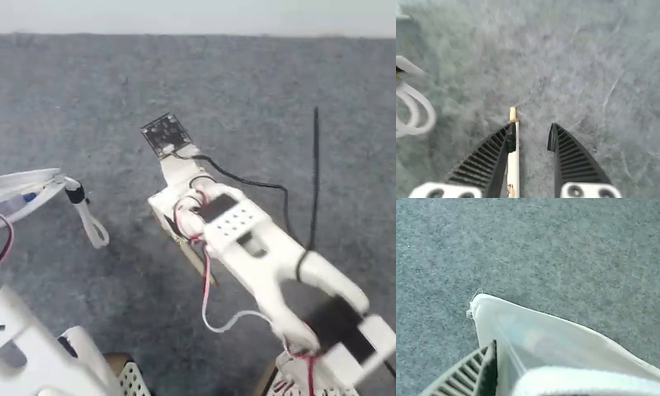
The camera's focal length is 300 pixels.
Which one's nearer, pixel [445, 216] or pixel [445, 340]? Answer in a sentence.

Between pixel [445, 340] and pixel [445, 216], the nearer to the camera turns out to be pixel [445, 340].

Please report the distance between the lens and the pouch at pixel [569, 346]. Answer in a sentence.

The pouch at pixel [569, 346] sits 11 in from the camera.

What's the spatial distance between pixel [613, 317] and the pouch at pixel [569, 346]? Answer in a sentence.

From pixel [613, 317] to the pouch at pixel [569, 346] it is 2 in.

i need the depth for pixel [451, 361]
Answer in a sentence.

Seen from the camera, pixel [451, 361] lies at a depth of 11 in.

